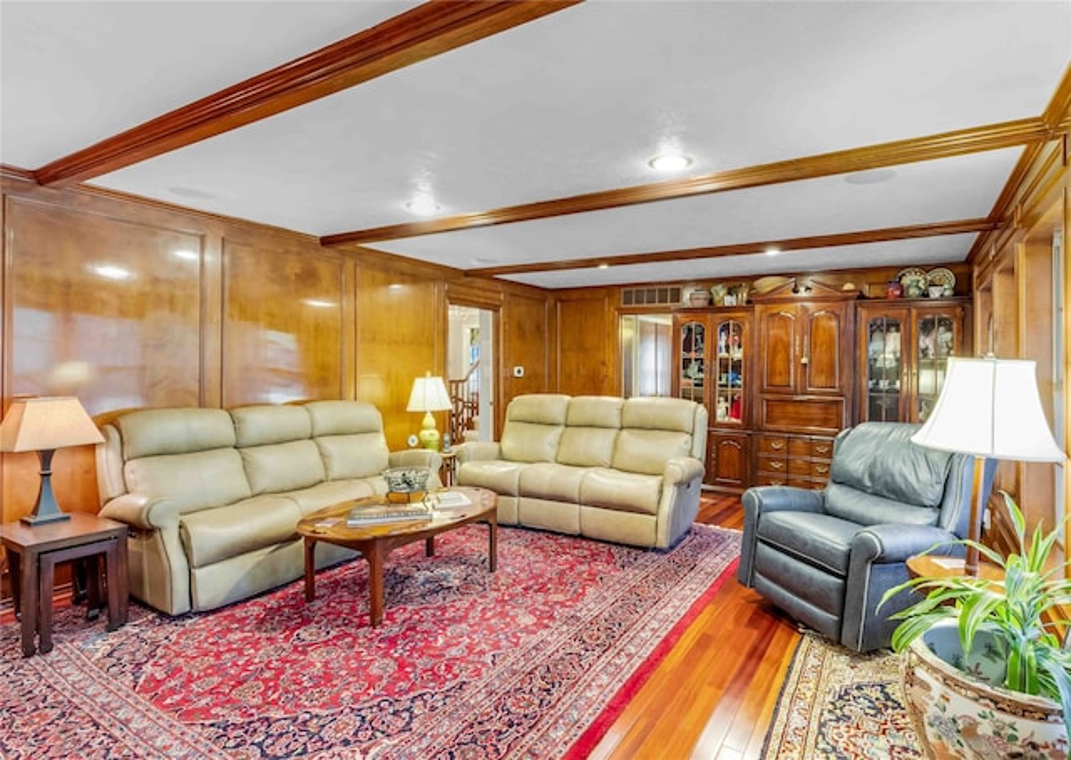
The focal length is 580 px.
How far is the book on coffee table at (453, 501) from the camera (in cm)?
354.1
